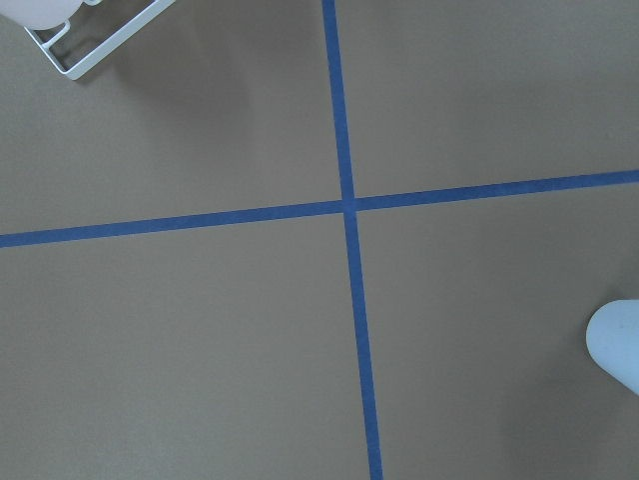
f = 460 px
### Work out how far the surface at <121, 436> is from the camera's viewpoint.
369 millimeters

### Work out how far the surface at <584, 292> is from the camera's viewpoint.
362 millimeters

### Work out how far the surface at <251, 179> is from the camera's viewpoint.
363 millimeters

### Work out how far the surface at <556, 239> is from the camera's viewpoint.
361 millimeters

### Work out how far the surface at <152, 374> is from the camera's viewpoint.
367 millimeters

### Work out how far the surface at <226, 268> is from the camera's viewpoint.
365 millimeters

